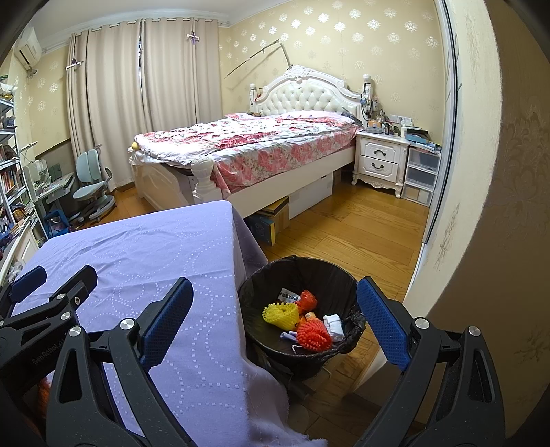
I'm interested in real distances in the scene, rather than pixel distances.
The distance from the point at (439, 186) to the point at (269, 106) is 2.5m.
The distance of the point at (277, 119) from the point at (305, 63) is about 1.0m.
A string stretched from the point at (308, 50) to the point at (260, 209) would measure 2.3m.
The estimated depth of the point at (305, 63) from the camera is 2.1m.
Relative to the camera, the point at (269, 106) sits at a depth of 2.7m.
Looking through the camera, the point at (439, 186) is about 1.1m away.
Between the point at (308, 50) and the point at (260, 209), the lens is nearest to the point at (260, 209).
Relative to the camera, the point at (277, 119) sits at a depth of 2.0m.
